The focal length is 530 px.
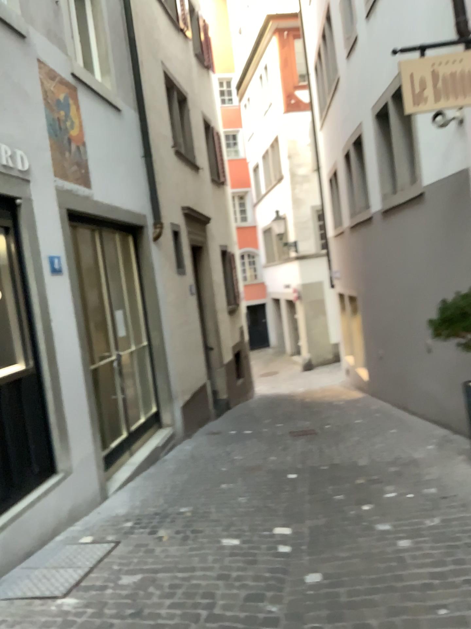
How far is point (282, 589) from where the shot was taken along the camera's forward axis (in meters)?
2.63

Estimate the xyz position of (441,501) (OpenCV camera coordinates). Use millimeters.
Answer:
(1390, 1297, 3531)

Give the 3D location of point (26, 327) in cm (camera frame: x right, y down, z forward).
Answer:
(-152, 14, 387)

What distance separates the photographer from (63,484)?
3.87 m

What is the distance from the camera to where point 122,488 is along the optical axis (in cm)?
471

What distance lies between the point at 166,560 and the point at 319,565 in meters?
0.90

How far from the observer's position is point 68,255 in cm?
440

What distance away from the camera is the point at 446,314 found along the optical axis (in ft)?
13.9

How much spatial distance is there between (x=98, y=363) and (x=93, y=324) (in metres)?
0.36

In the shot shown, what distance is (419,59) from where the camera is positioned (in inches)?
155

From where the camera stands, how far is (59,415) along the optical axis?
13.1 feet

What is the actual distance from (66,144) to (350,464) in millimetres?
3768

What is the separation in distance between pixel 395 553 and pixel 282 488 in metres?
1.48

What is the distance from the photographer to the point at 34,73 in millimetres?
4016

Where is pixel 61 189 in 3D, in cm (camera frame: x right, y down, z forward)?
(-144, -99, 439)

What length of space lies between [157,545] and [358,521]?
130 cm

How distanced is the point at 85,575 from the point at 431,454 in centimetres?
313

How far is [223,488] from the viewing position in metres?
4.40
